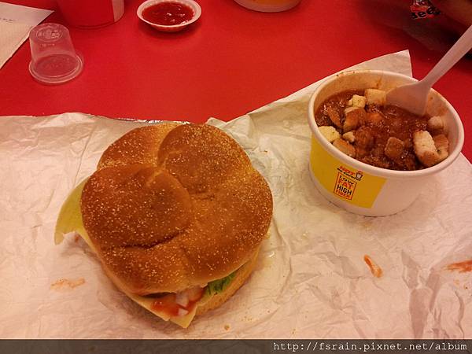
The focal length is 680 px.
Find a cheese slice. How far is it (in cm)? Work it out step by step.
Pixel: (78, 227)
Edge pixels: (60, 208), (186, 326)
Size in pixels = sqrt((186 - 60)^2 + (326 - 208)^2) = 173 px
Physical size ≈ 10.4 cm
Distance = focal length * physical size / size in pixels = 680 * 10.4 / 173 = 40.9 cm
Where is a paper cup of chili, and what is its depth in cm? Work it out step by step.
Pixel: (377, 142)
Edge pixels: (311, 131), (458, 155)
Size in pixels = sqrt((458 - 311)^2 + (155 - 131)^2) = 149 px
Physical size ≈ 9.5 cm
Distance = focal length * physical size / size in pixels = 680 * 9.5 / 149 = 43.4 cm
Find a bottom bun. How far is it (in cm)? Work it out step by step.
Pixel: (231, 286)
Edge pixels: (198, 315), (258, 247)
Size in pixels = sqrt((258 - 198)^2 + (315 - 247)^2) = 91 px
Physical size ≈ 5.3 cm
Distance = focal length * physical size / size in pixels = 680 * 5.3 / 91 = 39.6 cm
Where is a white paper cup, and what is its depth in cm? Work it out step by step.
Pixel: (366, 177)
Edge pixels: (337, 204), (415, 79)
Size in pixels = sqrt((415 - 337)^2 + (204 - 79)^2) = 147 px
Physical size ≈ 9.4 cm
Distance = focal length * physical size / size in pixels = 680 * 9.4 / 147 = 43.5 cm
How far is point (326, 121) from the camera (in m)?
0.446
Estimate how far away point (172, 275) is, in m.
0.369
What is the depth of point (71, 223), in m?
0.408
